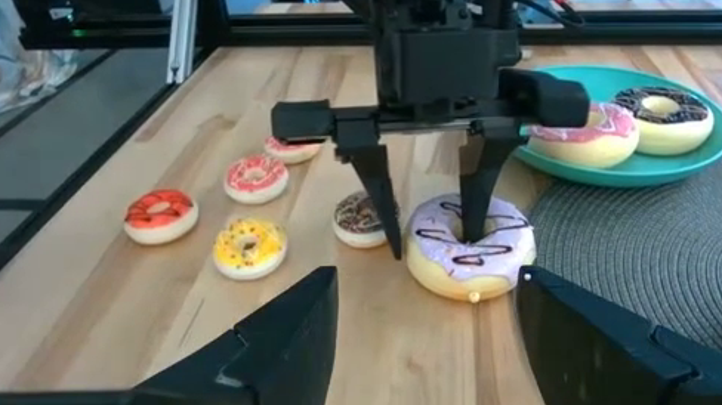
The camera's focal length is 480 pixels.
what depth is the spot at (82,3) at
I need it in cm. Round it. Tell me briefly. The depth of the spot at (82,3) is 67 centimetres.
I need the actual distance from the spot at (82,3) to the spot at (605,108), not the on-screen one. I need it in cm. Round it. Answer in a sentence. distance from the spot at (82,3) to the spot at (605,108) is roughly 67 centimetres
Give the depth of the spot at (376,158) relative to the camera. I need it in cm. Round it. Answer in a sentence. The range from the camera to the spot at (376,158) is 27 centimetres.
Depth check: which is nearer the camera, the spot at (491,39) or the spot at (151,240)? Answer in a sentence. From the camera's viewpoint, the closer of the spot at (491,39) and the spot at (151,240) is the spot at (491,39).
